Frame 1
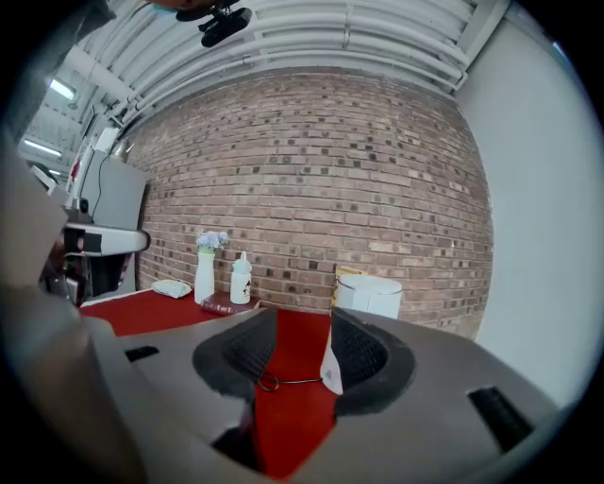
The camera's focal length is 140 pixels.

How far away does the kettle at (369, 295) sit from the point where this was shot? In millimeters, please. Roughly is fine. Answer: 228mm
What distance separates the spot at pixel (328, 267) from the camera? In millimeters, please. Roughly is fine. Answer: 650mm
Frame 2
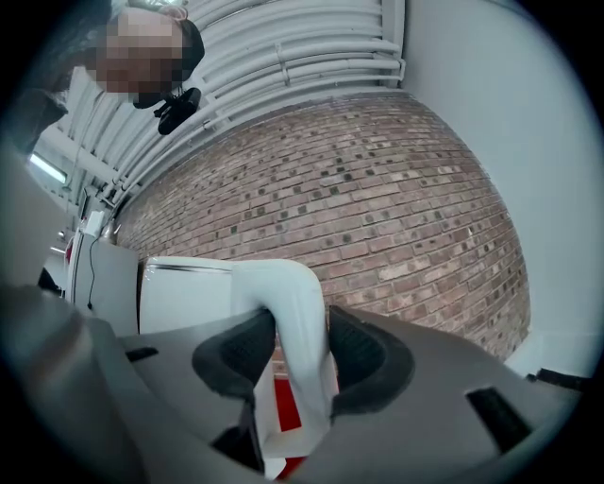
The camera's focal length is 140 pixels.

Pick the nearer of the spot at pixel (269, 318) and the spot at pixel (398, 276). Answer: the spot at pixel (269, 318)
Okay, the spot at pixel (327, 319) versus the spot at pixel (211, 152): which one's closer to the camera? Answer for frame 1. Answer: the spot at pixel (327, 319)
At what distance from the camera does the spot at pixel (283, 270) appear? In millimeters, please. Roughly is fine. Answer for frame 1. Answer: 669mm
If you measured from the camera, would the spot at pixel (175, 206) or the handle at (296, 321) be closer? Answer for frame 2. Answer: the handle at (296, 321)
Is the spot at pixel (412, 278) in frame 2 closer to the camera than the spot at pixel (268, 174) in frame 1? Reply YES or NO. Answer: YES
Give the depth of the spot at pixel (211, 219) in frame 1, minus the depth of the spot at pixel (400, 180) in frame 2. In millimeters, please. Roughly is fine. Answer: 134mm
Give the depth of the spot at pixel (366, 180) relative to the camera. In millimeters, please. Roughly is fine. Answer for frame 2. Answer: 621mm
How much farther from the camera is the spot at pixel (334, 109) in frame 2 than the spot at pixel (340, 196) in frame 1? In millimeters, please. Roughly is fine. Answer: 187mm
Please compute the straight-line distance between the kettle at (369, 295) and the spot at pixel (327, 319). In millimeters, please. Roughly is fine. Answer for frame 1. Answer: 439mm
